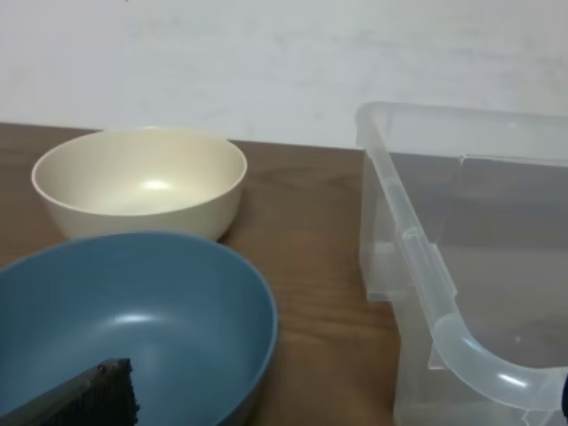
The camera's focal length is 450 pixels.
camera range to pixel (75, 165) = 40.5 cm
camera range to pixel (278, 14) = 51.8 cm
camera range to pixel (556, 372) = 13.3 cm
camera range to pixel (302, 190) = 49.5 cm
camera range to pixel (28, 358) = 27.3 cm
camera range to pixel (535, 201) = 38.9 cm
